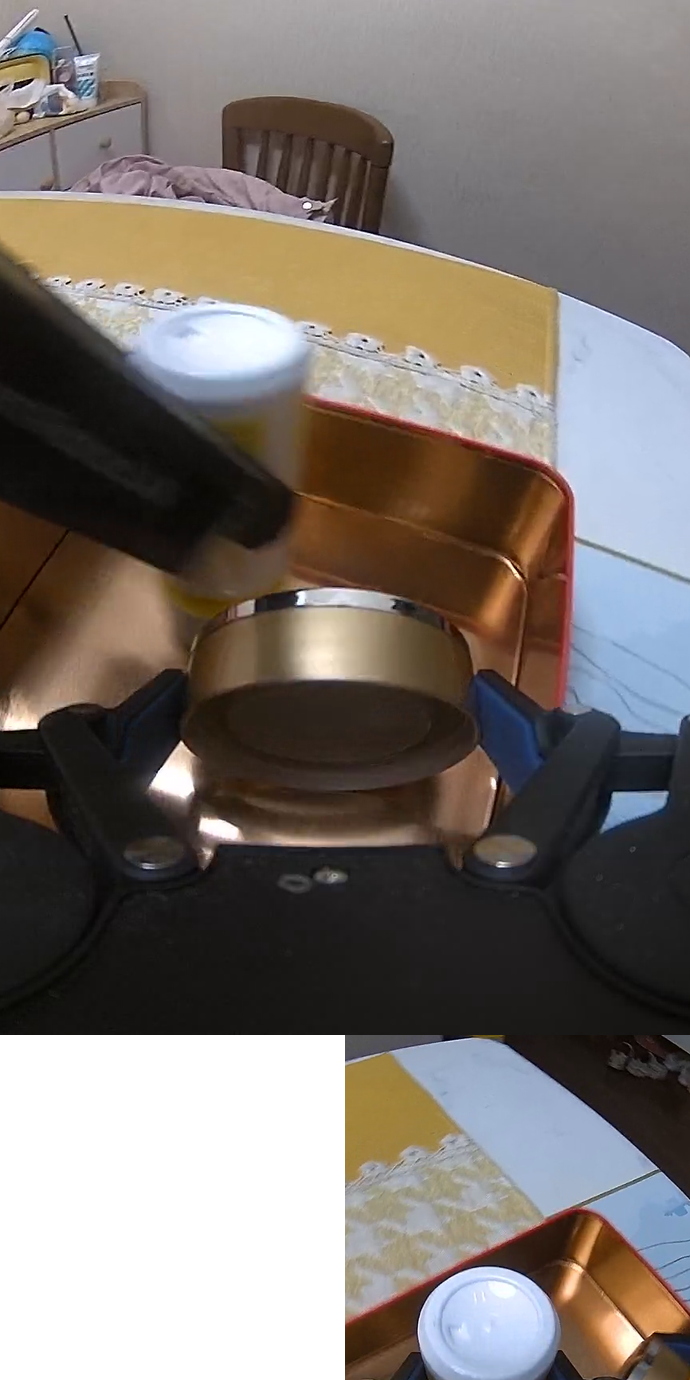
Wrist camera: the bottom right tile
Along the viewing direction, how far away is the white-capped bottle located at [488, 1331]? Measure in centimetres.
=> 12.0
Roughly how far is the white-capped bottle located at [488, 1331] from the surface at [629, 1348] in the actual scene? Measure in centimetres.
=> 15.5
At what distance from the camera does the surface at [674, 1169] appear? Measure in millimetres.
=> 1546
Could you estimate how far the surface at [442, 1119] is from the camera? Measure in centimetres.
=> 37.3
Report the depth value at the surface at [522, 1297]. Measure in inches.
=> 5.1
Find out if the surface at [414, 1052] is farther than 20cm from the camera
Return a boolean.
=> true
